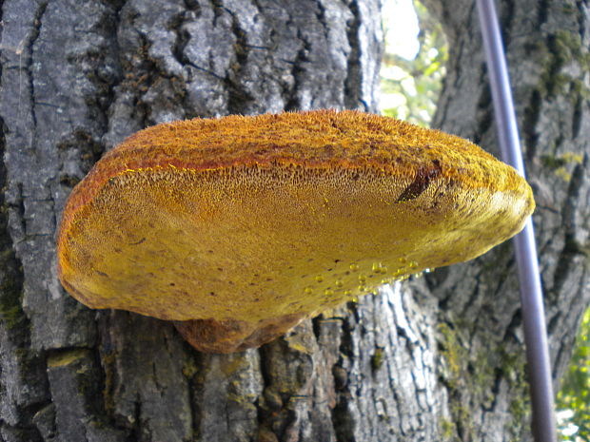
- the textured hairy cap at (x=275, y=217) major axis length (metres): 0.195
